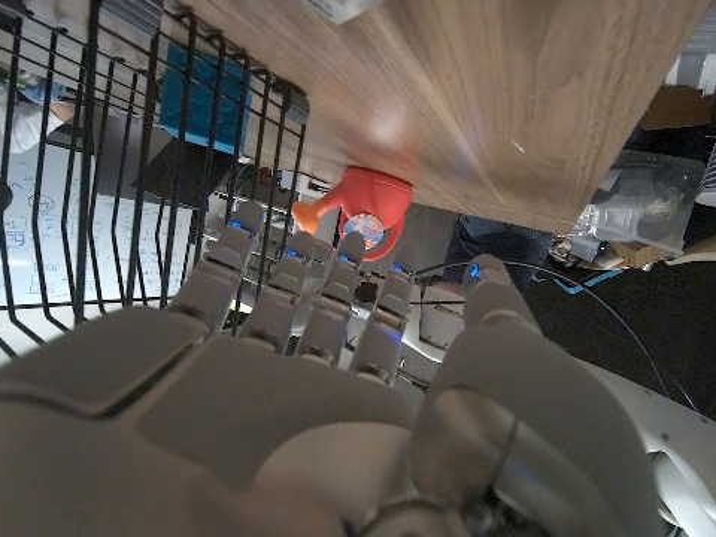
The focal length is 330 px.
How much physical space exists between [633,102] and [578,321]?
5.403 ft

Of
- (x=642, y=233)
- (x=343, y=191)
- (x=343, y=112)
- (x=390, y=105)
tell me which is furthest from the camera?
(x=642, y=233)

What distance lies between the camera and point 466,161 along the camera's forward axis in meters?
0.35

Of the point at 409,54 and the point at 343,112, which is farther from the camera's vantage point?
the point at 343,112

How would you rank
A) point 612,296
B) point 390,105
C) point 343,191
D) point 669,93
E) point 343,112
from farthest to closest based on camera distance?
1. point 612,296
2. point 669,93
3. point 343,191
4. point 343,112
5. point 390,105

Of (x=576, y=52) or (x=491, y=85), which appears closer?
(x=576, y=52)

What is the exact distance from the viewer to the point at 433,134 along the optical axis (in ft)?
0.95

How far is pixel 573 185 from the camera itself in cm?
32.6

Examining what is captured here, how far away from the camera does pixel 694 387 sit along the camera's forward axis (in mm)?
1300

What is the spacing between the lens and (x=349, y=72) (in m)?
0.22

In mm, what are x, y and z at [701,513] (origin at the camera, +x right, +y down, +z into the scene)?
(334, 220, 296)

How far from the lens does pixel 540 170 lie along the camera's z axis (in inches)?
12.12

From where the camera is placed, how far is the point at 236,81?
0.764 ft

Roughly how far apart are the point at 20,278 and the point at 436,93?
7.386 feet

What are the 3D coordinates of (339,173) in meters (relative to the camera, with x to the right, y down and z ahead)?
(-0.037, -0.186, 0.710)

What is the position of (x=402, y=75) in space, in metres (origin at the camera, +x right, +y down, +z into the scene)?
(0.027, -0.107, 0.200)

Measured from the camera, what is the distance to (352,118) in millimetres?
311

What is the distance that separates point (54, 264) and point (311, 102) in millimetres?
2102

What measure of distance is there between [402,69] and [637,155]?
4.320 ft

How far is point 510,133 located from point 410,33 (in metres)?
0.12

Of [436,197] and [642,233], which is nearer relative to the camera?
[436,197]

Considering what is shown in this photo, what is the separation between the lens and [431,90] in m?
0.21

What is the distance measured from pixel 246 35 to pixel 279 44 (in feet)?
0.07
